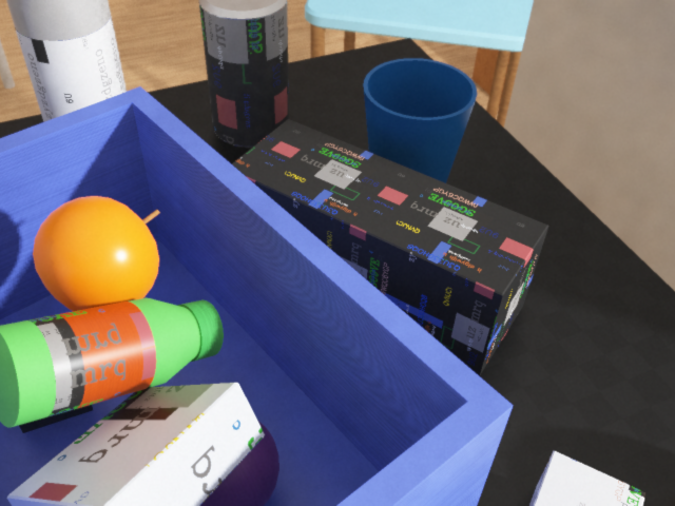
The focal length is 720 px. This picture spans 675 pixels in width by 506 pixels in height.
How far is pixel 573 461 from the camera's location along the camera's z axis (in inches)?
14.27

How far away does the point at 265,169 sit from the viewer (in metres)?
0.47

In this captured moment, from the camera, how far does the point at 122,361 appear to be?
1.055 feet

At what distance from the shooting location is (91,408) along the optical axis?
415 mm

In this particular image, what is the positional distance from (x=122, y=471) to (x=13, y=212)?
215mm

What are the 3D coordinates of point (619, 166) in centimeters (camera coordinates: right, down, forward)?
(29.3, -9.0, 74.9)

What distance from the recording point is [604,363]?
45.7 cm

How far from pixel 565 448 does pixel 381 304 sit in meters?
0.17

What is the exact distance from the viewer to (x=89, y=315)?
1.063 ft

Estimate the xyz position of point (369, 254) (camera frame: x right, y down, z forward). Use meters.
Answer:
(0.019, 0.001, 0.436)

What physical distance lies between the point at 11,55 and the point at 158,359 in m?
2.04

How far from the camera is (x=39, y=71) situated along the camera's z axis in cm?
50.4

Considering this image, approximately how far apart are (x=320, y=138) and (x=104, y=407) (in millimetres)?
220

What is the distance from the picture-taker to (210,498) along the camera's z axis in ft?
1.11

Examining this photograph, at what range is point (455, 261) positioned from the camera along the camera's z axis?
0.41m

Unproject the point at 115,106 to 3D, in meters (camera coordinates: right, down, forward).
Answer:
(-0.134, -0.088, 0.432)

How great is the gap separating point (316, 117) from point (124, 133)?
0.23 m

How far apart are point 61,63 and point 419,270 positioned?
28.7 cm
